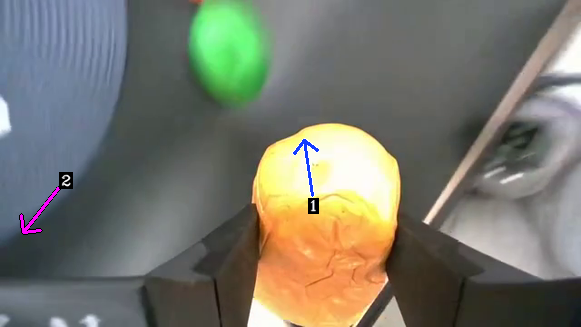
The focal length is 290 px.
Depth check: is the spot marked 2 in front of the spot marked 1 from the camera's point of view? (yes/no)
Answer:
No
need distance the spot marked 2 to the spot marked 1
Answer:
26.3 centimetres
